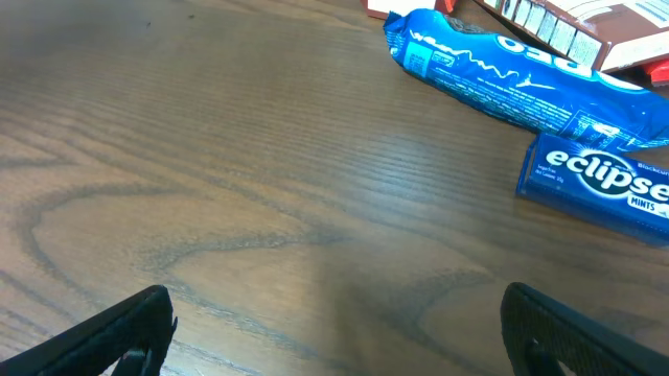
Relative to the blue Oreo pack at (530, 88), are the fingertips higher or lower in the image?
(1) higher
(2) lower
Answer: 2
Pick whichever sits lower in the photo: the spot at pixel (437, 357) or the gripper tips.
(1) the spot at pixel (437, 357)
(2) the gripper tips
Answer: 1
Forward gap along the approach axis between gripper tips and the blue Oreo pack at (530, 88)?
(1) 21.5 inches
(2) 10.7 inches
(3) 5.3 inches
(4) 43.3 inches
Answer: 3
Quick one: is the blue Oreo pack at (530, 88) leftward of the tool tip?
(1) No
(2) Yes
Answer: 1
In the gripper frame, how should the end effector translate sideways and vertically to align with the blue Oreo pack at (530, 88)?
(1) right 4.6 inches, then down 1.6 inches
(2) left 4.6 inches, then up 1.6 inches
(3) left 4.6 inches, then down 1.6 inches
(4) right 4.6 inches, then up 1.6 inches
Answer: 4
